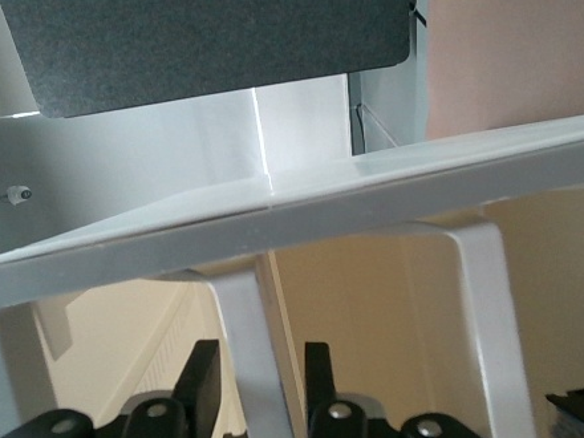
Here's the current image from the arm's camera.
Q1. What is the distance between the camera and point x=260, y=428? Report lengths in cm.
A1. 13.7

Q2. What distance is point x=246, y=312 from the camera at? Report lengths in cm.
A2. 13.4

Q3. How far off is point x=438, y=16 from whoever took this picture? Report lengths in cm.
A3. 52.2

Q4. Please tell me the depth of point x=552, y=418 as seen from the camera. Report lengths in cm.
A4. 20.8

Q5. Is point x=505, y=51 or is point x=92, y=325 the farther one from the camera?
A5. point x=505, y=51

Q6. What distance is point x=304, y=418 from the camera at? Report lengths in cm.
A6. 14.8

